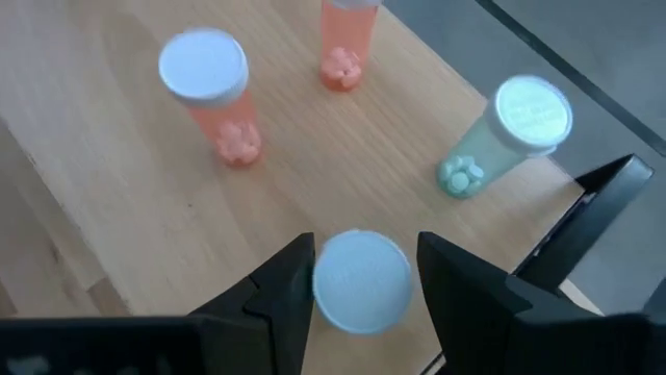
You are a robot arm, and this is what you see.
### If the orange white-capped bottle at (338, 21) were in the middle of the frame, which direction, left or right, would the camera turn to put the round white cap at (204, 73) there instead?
Left.

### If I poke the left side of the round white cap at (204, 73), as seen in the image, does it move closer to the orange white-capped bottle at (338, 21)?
Yes.

